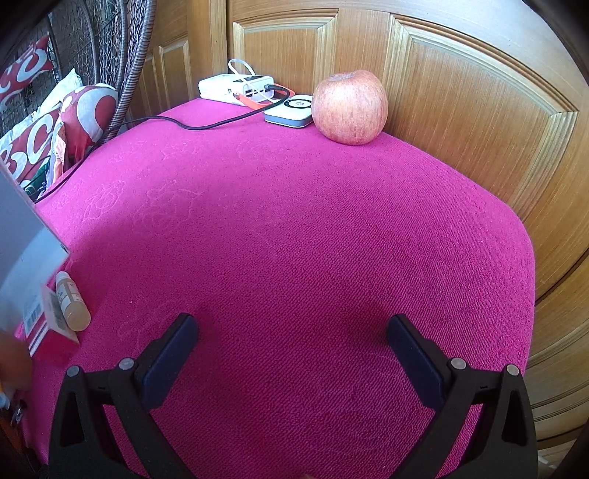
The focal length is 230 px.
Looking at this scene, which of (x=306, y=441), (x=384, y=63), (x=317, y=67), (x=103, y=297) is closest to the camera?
(x=306, y=441)

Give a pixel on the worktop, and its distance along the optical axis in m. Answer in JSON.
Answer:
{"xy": [294, 240], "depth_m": 0.144}

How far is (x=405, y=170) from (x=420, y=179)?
0.018 metres

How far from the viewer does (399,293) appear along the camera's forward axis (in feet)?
0.398

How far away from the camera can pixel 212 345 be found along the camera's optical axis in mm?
104

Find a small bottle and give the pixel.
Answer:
[72,301]

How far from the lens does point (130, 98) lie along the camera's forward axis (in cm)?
26.7

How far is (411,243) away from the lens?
0.468 feet

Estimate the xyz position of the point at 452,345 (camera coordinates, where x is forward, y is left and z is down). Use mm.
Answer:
(99, -94, 57)

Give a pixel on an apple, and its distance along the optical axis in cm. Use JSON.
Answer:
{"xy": [350, 107], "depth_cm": 17.7}

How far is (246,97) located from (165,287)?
291mm

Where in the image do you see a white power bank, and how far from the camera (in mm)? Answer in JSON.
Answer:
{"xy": [235, 86], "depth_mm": 279}

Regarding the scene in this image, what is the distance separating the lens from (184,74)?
40.9 cm

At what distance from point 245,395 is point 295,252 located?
87mm

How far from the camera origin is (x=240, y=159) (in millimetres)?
203

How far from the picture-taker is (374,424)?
0.079 m

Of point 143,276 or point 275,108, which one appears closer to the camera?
point 143,276

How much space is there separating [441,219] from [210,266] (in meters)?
0.179

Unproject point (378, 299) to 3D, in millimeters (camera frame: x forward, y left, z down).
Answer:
(120, -49, 29)

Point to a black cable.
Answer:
(198, 128)

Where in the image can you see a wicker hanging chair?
(129, 66)

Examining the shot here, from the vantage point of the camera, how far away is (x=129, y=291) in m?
0.119

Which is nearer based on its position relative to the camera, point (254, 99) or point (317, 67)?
point (317, 67)
